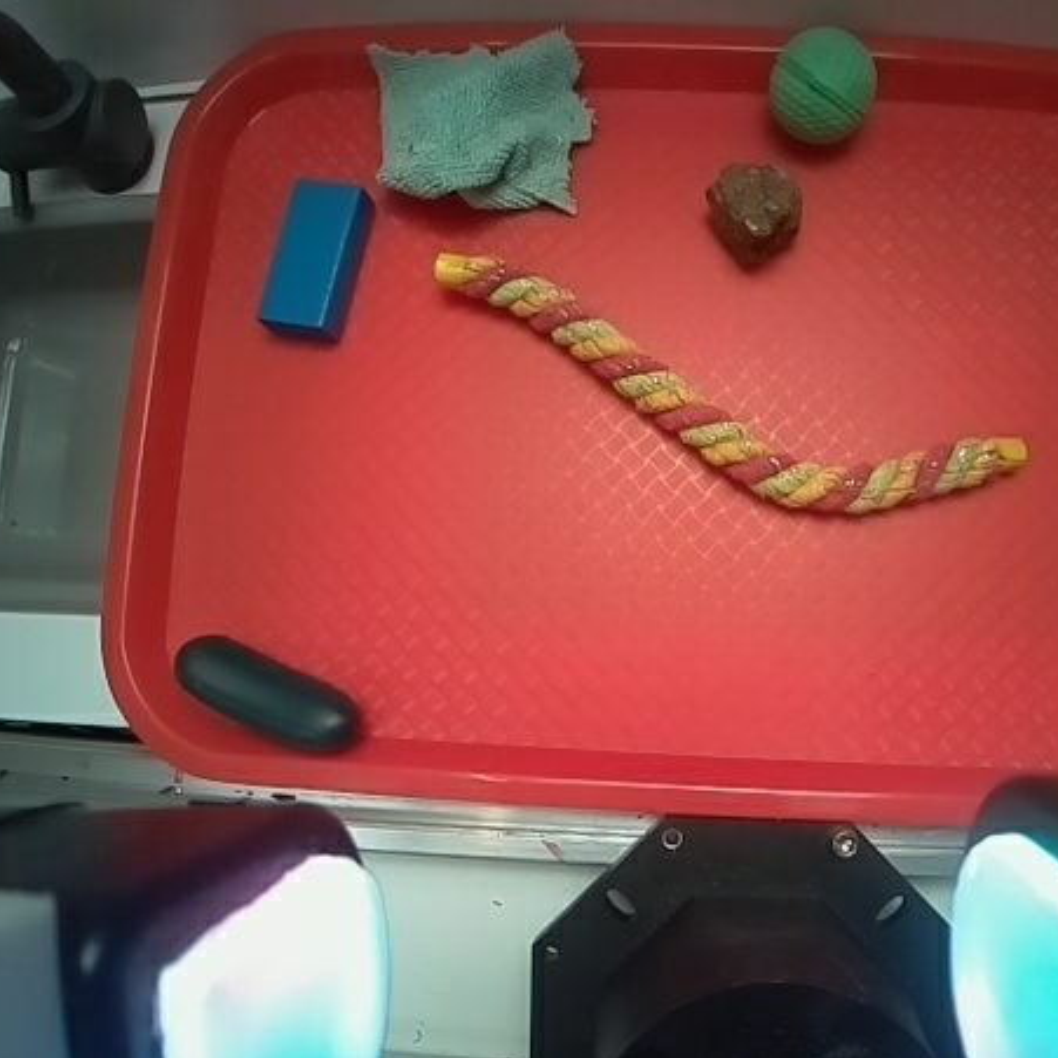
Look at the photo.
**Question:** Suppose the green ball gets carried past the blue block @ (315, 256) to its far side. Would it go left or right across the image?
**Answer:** left

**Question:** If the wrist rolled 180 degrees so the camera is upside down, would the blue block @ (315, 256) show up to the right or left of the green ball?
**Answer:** right

